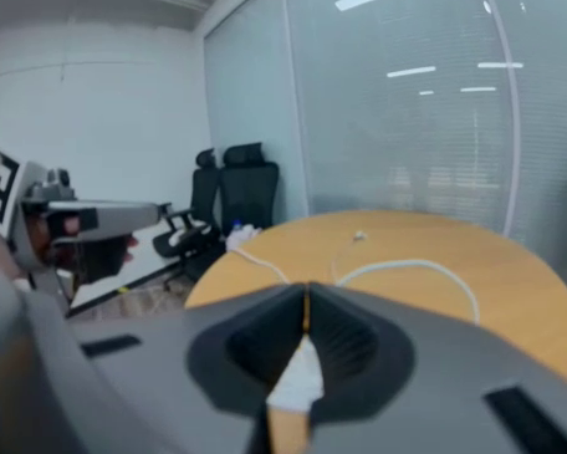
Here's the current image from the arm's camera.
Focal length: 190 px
1. How far from the camera would you say the surface at (307, 95) is? In millimetres, please.
Approx. 879 mm.
2. Please verify whether the lens is less than 300 mm from the surface at (442, 148). Answer yes or no.
No.
3. How far away from the viewer does the surface at (443, 81) sit? In millimetres, please.
Approx. 444 mm.
4. What's the distance between the surface at (287, 86) and the surface at (162, 279)? In millimetres, please.
Approx. 2040 mm.
5. Say the depth of the surface at (287, 86). In millimetres, please.
Approx. 934 mm.
6. What's the difference between how far the surface at (302, 47) is and how far the surface at (353, 56) is from the camera? In millimetres, please.
Approx. 135 mm.
